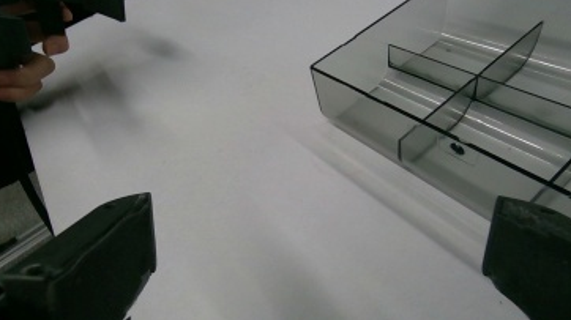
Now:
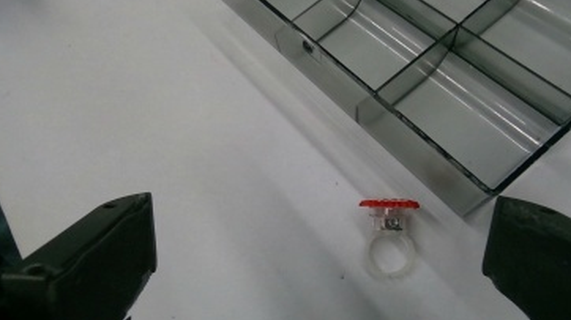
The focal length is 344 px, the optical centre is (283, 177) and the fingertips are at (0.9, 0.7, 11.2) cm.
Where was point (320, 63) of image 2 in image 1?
[474, 165]
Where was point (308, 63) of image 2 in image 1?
[453, 167]
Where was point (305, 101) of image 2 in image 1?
[434, 209]
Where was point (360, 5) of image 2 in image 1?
[468, 112]
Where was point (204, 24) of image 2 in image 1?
[302, 136]
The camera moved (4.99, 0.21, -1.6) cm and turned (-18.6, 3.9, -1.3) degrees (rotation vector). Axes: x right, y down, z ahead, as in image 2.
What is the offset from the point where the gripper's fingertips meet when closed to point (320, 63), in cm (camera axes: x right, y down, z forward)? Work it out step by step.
In image 1: (474, 165)
Lens distortion: small
Corrected for the turn = (474, 165) rotated by (18.6, -3.9, 1.3) degrees = (457, 55)
Shift in x = 457 − 320 = 137 px
Pixels from centre = 457 − 283 = 174 px
Depth = (focal length × move right − pixels from centre × move ahead) ÷ shift = (344 × 4.99 − 174 × (-1.6)) ÷ 137 = (1716.56 − (-278.4)) ÷ 137 = 1994.96 ÷ 137 = 14.6 cm
Right of the camera = (x − centre x) × depth ÷ focal length = (320 − 283) × 14.6 ÷ 344 = 1.6 cm
Down from the camera = (y − centre y) × depth ÷ focal length = (63 − 177) × 14.6 ÷ 344 = -4.8 cm
Offset = (right, down, depth) − fingertips = (1.6, -4.8, 14.6) − (0.9, 0.7, 11.2) = (0.7, -5.5, 3.4) cm
Between the fingers? no
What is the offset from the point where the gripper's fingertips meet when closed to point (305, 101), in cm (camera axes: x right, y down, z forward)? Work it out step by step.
In image 1: (434, 209)
Lens distortion: small
Corrected for the turn = (434, 209) rotated by (18.6, -3.9, 1.3) degrees = (410, 100)
Shift in x = 410 − 305 = 105 px
Pixels from centre = 410 − 283 = 127 px
Depth = (focal length × move right − pixels from centre × move ahead) ÷ shift = (344 × 4.99 − 127 × (-1.6)) ÷ 105 = (1716.56 − (-203.2)) ÷ 105 = 1919.76 ÷ 105 = 18.3 cm
Right of the camera = (x − centre x) × depth ÷ focal length = (305 − 283) × 18.3 ÷ 344 = 1.2 cm
Down from the camera = (y − centre y) × depth ÷ focal length = (101 − 177) × 18.3 ÷ 344 = -4.0 cm
Offset = (right, down, depth) − fingertips = (1.2, -4.0, 18.3) − (0.9, 0.7, 11.2) = (0.3, -4.7, 7.1) cm
Between the fingers? no
